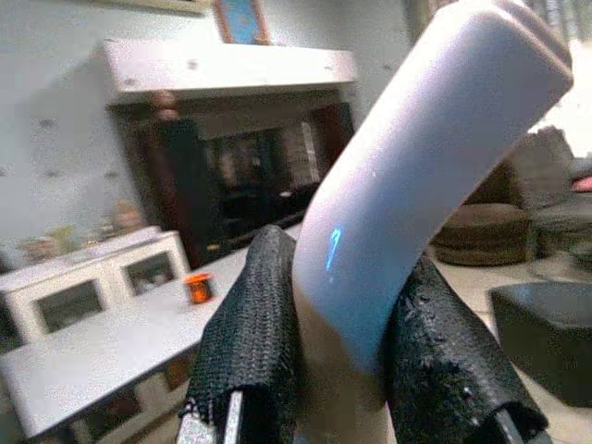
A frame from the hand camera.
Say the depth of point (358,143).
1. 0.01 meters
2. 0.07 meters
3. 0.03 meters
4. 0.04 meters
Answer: 2
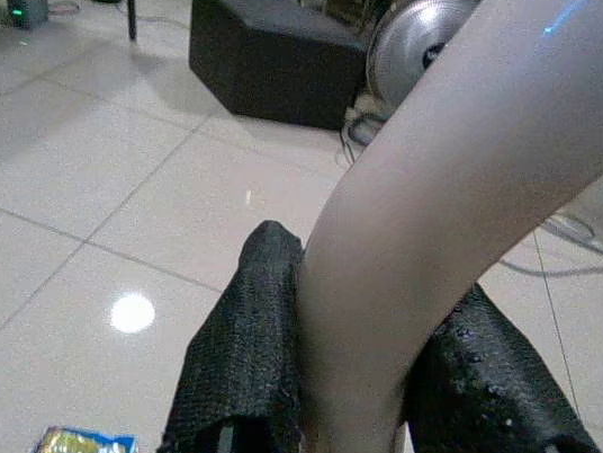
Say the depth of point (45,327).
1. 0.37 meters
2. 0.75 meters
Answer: 2
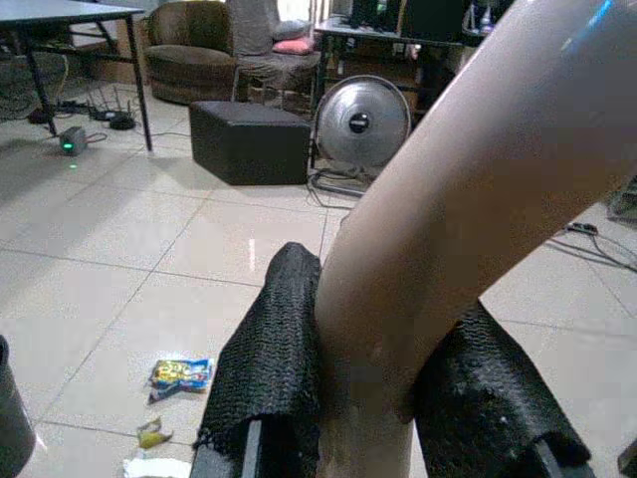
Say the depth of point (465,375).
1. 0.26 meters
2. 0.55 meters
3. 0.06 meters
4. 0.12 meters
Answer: 3
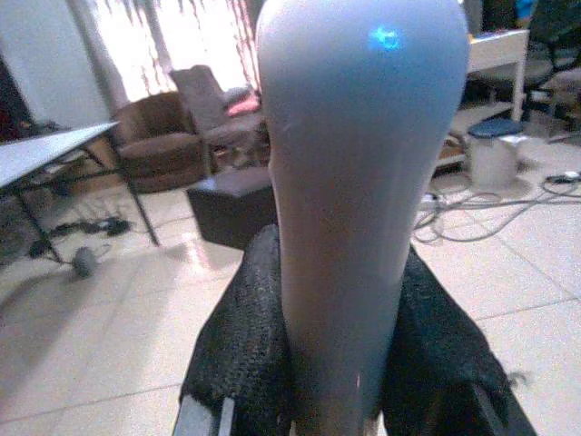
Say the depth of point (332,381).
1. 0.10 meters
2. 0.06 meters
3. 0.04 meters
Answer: 2
